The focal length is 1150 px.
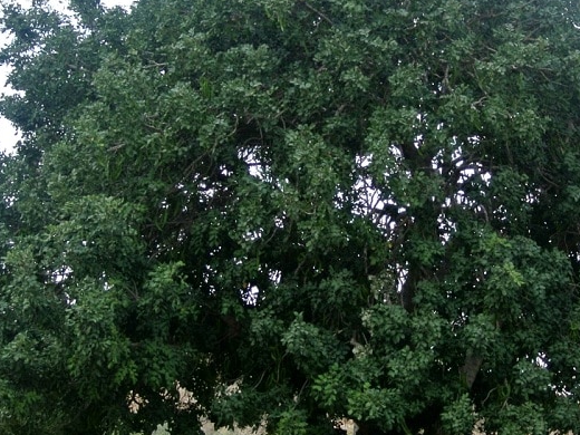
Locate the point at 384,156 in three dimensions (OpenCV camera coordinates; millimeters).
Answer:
(891, -575, 10820)

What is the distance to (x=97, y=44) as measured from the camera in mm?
14090

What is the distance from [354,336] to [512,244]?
6.08 feet

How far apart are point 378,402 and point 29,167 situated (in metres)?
5.72

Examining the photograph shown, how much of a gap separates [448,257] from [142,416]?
357cm

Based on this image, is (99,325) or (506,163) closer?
(99,325)

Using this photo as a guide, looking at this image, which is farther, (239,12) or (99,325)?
(239,12)

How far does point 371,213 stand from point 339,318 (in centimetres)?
112

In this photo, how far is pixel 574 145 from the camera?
12461mm

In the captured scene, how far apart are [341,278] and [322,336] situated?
1.96 ft

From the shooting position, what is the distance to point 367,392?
10.5 metres

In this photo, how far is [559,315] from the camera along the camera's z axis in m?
11.5

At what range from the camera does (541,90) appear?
12.2 metres

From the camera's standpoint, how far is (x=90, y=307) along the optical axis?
405 inches

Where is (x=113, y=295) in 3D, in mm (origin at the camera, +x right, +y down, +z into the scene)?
(-1595, 705, 10577)

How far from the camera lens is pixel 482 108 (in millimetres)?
11362

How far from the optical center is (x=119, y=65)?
12.8 meters

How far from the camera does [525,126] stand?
11.2 m

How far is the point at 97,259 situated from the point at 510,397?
14.2ft

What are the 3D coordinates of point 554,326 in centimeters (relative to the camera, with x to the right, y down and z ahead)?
(269, 111, 1148)
